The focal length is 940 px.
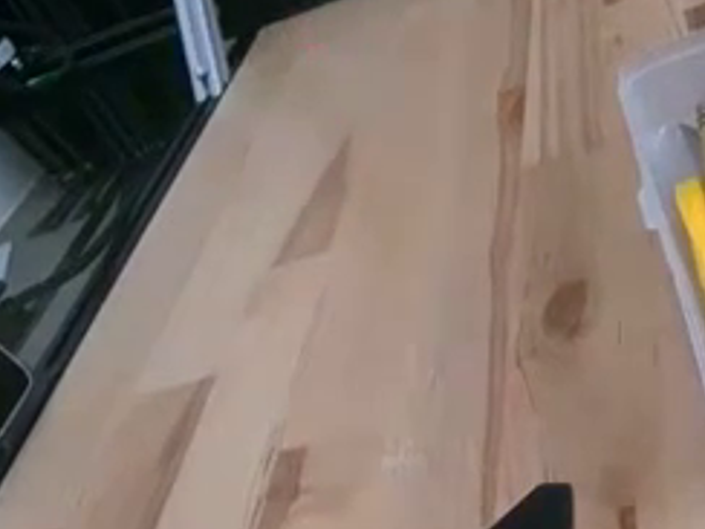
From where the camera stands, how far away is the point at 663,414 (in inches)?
10.71

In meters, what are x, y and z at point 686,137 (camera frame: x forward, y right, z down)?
(0.372, 0.137, -0.054)

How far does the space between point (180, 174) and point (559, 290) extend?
1.075ft

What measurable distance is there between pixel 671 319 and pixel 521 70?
243mm

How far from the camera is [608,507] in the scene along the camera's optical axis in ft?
0.84

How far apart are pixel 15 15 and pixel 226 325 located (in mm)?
558

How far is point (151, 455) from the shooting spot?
39.2 cm

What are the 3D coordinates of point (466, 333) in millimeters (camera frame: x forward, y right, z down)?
(354, 44, 26)

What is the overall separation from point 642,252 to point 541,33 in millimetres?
236

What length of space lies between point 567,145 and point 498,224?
0.06 metres

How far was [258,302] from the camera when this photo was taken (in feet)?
1.47

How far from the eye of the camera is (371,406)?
0.35 m

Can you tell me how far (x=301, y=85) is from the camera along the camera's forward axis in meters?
0.65

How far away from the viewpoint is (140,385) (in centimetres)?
43.9

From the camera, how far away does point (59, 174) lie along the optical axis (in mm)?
3745

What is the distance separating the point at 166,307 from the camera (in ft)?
1.60

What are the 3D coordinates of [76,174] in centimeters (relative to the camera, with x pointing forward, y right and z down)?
(368.6, -93.8, -30.6)

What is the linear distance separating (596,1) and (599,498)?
0.36 m
